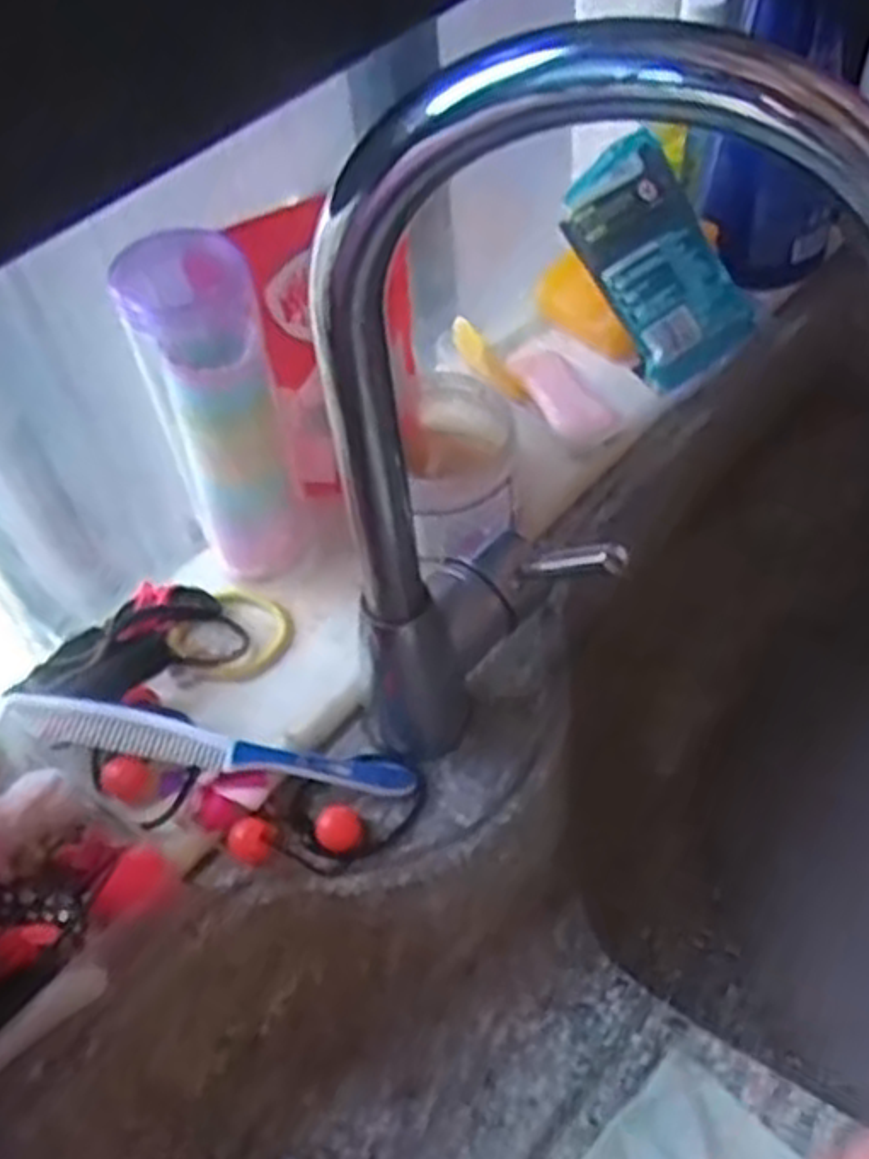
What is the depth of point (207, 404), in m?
0.504
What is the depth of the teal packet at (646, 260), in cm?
66.8
